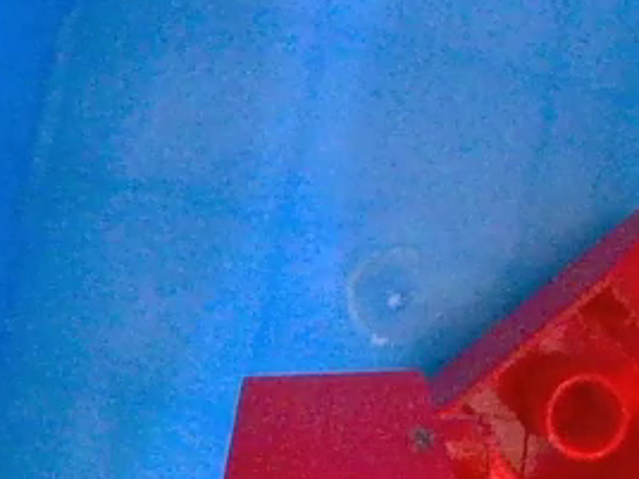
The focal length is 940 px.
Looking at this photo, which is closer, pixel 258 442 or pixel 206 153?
pixel 258 442

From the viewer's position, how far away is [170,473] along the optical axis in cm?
16.1

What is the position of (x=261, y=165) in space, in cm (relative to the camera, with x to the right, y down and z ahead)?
(-1.0, -1.3, 16.0)

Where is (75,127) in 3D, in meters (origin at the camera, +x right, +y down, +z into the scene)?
(-0.041, -0.019, 0.158)

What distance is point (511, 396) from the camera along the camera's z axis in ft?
0.49

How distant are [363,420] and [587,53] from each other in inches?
3.95

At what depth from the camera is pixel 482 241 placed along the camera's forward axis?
0.16 metres

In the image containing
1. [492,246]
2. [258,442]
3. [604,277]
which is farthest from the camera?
[492,246]

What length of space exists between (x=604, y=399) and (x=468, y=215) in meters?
0.04

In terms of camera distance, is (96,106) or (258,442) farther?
(96,106)

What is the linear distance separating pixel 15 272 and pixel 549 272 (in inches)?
3.59

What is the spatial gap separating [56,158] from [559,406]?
92 millimetres

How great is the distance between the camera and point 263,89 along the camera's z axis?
16.0cm

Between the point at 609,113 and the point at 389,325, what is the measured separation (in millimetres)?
54

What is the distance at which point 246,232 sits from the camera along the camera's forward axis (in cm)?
16.1

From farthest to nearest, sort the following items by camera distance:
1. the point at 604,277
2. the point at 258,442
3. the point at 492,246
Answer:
the point at 492,246 → the point at 604,277 → the point at 258,442

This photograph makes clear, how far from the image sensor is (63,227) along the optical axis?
15.9 centimetres

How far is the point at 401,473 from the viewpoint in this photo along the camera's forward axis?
0.252 feet

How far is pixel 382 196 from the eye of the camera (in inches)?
6.37

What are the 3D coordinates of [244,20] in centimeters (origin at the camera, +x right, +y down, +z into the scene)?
(-1.3, -3.8, 16.0)

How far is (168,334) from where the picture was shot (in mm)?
160

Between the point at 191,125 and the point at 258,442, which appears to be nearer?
the point at 258,442

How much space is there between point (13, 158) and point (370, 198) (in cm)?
5.9
